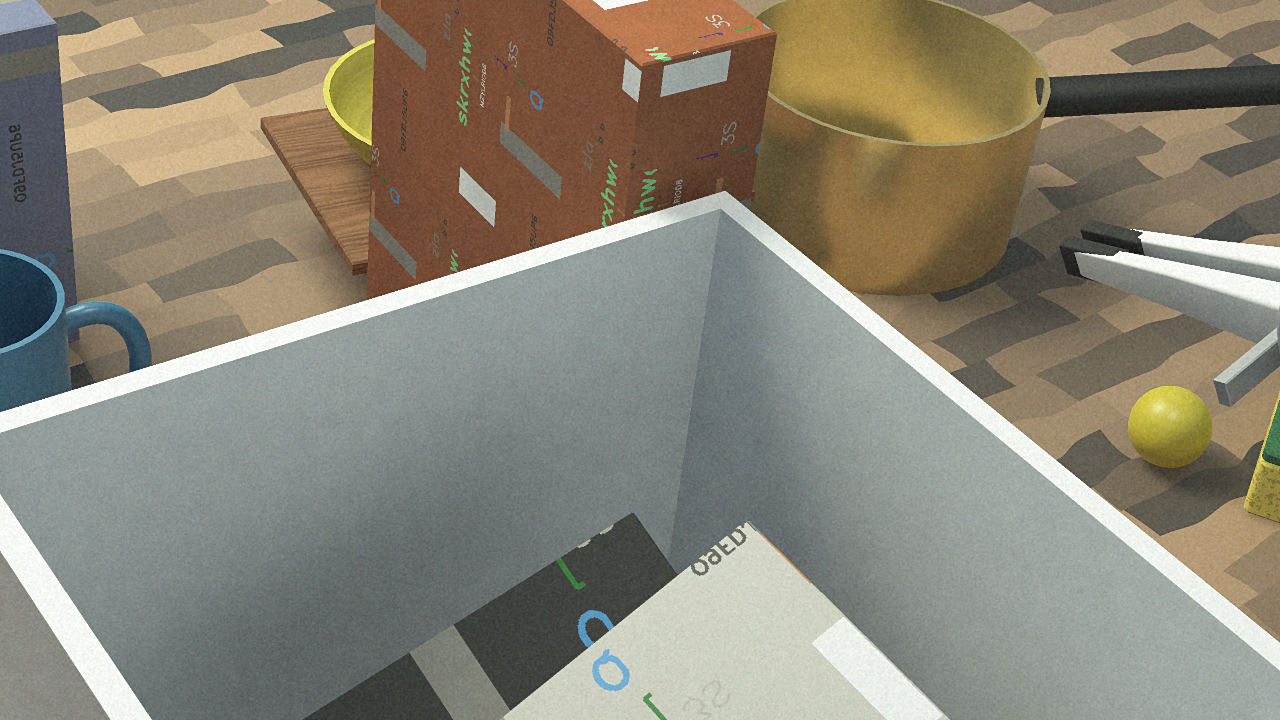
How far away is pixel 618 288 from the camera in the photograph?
75.9 cm

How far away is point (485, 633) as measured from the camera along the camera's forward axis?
2.286ft

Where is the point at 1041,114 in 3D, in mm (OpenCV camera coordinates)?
(211, -129, 1108)

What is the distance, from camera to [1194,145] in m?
1.287

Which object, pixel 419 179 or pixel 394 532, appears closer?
pixel 394 532

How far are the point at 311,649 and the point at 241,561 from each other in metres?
0.062

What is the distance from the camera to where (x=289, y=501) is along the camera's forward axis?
2.360 ft

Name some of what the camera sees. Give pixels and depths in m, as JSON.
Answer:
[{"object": "ball", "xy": [1170, 426], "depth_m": 1.005}]

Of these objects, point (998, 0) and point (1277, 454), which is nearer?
point (1277, 454)

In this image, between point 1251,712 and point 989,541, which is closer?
point 1251,712

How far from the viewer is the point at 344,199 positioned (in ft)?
3.390

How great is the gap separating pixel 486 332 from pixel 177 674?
16.1 centimetres

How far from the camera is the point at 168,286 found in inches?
41.96

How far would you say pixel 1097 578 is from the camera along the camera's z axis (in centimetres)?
65.7

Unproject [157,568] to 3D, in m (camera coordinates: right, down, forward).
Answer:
(-0.160, 0.069, 0.700)

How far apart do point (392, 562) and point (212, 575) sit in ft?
0.249

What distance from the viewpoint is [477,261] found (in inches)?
34.70

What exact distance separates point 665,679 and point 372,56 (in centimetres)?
51.0
